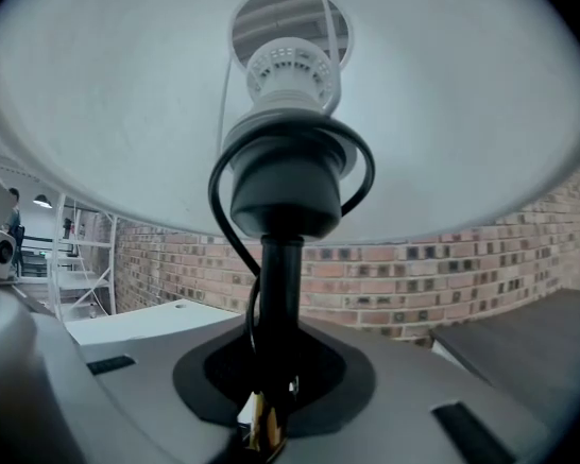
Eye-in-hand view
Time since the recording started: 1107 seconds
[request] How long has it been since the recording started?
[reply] It has been 1107 seconds since the recording started.
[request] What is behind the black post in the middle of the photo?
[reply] A brick wall is behind the black post.
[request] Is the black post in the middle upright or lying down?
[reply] It is upright.
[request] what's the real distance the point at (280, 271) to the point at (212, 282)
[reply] approx. 0.778 m
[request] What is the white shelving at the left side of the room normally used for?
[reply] It is normally used for storing or holding things.
